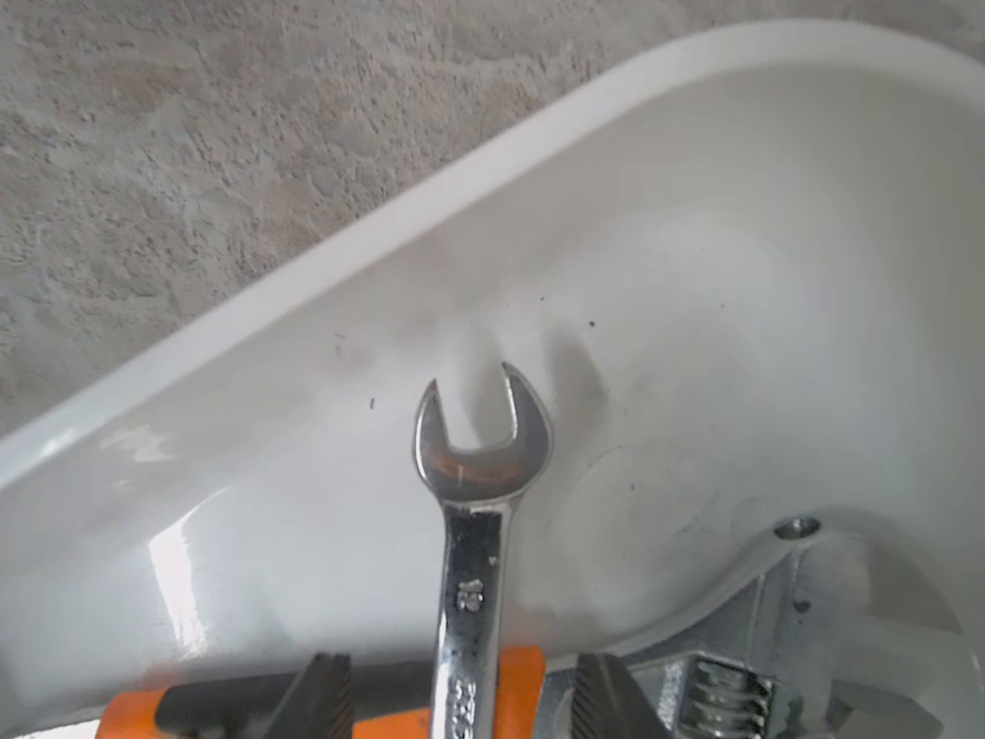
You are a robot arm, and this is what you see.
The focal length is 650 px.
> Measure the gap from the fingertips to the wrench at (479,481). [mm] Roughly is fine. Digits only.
44
